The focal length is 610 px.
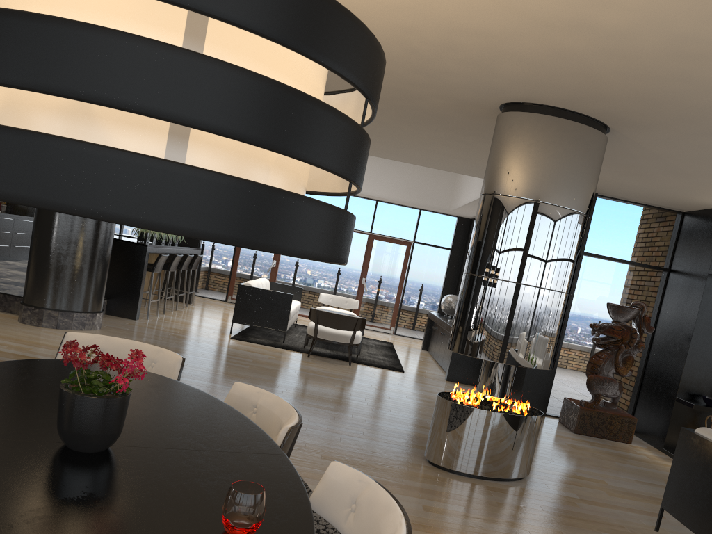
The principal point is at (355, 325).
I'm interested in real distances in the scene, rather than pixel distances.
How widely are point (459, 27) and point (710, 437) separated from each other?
116 inches

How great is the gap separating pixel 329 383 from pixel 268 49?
20.9 feet

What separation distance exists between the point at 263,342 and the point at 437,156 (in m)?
3.60

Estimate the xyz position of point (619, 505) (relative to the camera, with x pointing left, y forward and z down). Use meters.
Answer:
(-1.98, 4.63, 1.36)

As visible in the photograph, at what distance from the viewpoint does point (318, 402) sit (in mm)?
5978

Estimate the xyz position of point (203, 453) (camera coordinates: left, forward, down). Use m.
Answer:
(0.46, 1.84, 0.38)

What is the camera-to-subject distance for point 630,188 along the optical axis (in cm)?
654

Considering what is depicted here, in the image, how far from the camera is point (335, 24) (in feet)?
2.03

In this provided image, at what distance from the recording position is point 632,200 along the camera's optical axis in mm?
7298

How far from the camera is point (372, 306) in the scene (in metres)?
13.1

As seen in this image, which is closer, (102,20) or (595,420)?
(102,20)

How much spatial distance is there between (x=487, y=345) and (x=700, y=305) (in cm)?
352

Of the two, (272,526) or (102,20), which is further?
(272,526)

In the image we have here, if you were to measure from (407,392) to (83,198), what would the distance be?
22.6 ft

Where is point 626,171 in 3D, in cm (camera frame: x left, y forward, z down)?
(-256, 581, -146)

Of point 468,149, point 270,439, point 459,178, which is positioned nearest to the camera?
point 270,439

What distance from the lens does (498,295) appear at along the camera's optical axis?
14.5ft

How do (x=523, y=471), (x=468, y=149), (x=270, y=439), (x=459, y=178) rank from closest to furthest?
(x=270, y=439), (x=523, y=471), (x=468, y=149), (x=459, y=178)

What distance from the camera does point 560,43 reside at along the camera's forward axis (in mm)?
3210

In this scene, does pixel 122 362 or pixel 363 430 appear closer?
pixel 122 362

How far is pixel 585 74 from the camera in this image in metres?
3.58

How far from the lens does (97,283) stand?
284 inches

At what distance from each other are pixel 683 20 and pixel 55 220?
625 centimetres
